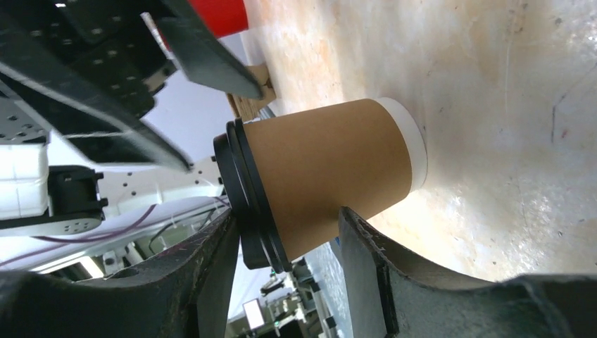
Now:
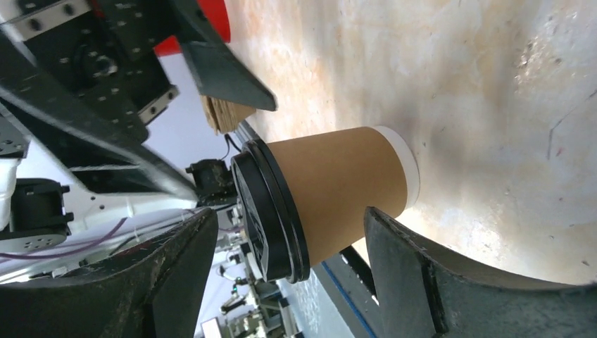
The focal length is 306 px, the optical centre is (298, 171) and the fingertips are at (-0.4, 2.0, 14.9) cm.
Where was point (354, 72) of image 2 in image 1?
[354, 52]
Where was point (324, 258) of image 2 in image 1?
[308, 250]
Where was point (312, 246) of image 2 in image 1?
[290, 238]
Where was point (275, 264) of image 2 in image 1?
[254, 259]
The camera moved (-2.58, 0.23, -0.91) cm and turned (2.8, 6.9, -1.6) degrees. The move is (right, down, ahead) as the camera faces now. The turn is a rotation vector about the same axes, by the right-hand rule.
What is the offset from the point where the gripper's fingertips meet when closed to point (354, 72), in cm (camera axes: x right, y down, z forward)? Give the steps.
Match in image 1: (354, 52)
Lens distortion: small
With the camera's turn undone = (354, 52) rotated by (-2.8, -6.9, 1.6) degrees = (319, 72)
Parallax in x = 319 - 354 = -35 px
Pixels from centre = 319 - 298 = 21 px
Depth = (focal length * move right - pixels from centre * move ahead) / parallax = (306 * (-2.58) - 21 * (-0.91)) / (-35) = (-789.48 - (-19.11)) / (-35) = -770.37 / (-35) = 22.0 cm
Right of the camera = (x - centre x) * depth / focal length = (354 - 298) * 22.0 / 306 = 4.0 cm
Down from the camera = (y - centre y) * depth / focal length = (72 - 171) * 22.0 / 306 = -7.1 cm
Offset = (right, down, depth) - fingertips = (4.0, -7.1, 22.0) - (-0.4, 2.0, 14.9) = (4.4, -9.1, 7.1) cm
Is that point where the fingertips would close? no
